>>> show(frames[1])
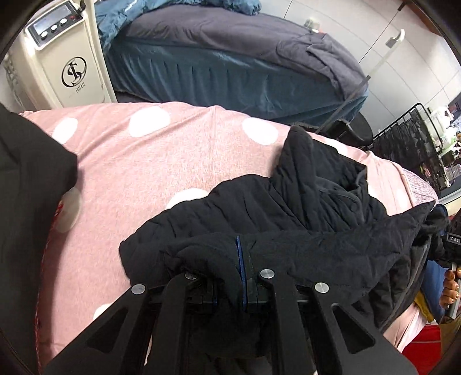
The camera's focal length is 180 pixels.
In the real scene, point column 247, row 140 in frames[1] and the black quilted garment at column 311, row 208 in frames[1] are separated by 5.9 inches, point to point.
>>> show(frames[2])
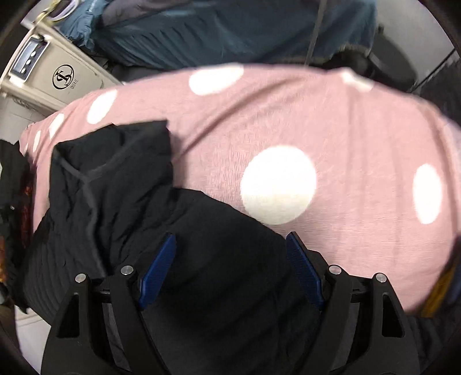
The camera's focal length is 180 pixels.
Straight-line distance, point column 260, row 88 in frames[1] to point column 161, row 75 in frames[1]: 22.5 inches.
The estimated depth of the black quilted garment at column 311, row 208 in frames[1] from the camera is 8.8 inches.
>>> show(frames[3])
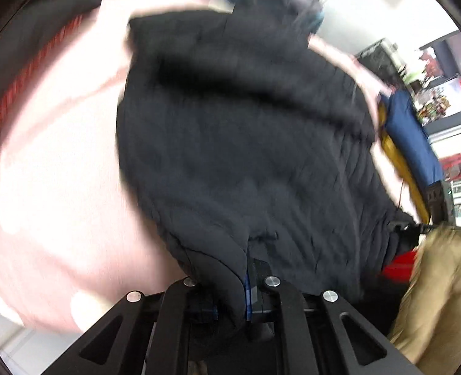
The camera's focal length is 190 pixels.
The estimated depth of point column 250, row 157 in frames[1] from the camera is 10.9 inches.
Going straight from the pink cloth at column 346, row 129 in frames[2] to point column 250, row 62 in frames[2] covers 22.5 inches.
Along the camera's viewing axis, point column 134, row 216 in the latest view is 6.9 inches out.
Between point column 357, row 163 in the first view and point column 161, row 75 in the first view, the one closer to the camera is point column 357, row 163 in the first view.
